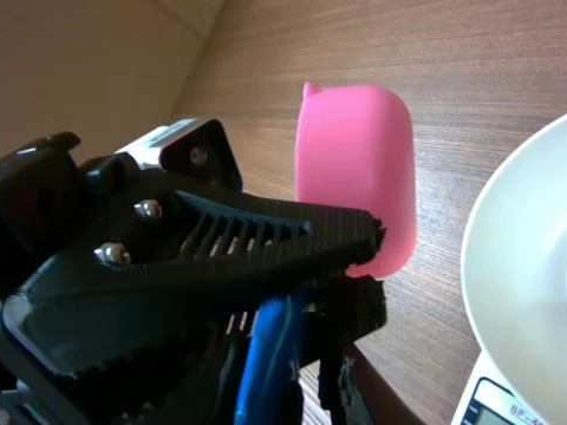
> Tell me how far into the scene the point at column 259, row 144 sits, measured from the camera. Measure in centimetres. Round it. Use a full sentence.
Along the camera's viewing axis, the point at column 259, row 144 is 55 cm out.
> Distance between the point at column 489, row 220 and the point at column 286, row 83 please
Measure in centimetres. Round it. Use a full sentence.
The real-world distance between the point at column 489, row 220 and the point at column 286, row 83 is approximately 40 cm.
> Q: distance between the point at column 122, row 161 and the point at column 56, row 143? Measure in centimetres. Round it. Use a full sentence.
The point at column 56, row 143 lies at a distance from the point at column 122, row 161 of about 2 cm.
> Depth reading at the point at column 489, row 220? Measure in centimetres. Round it. Use a full sentence.
Measured from the camera, the point at column 489, row 220 is 21 cm away.
> I want to know how far the point at column 286, row 83 is from the camera. Measure in centimetres. Round it. Use a full sentence.
The camera sees the point at column 286, row 83 at a depth of 55 cm.
> Can you tell how far the point at column 389, row 198 is from the camera? Measure in centimetres. Round it. Use a full sentence.
From where the picture was taken, the point at column 389, row 198 is about 11 cm away.
> What's the depth to the point at column 56, row 143? Measure in centimetres. Round it. Use a full sentence.
Seen from the camera, the point at column 56, row 143 lies at a depth of 12 cm.
> What's the camera depth reading for the point at column 122, row 161? Measure in centimetres. Round it. Use a full sentence.
Relative to the camera, the point at column 122, row 161 sits at a depth of 13 cm.
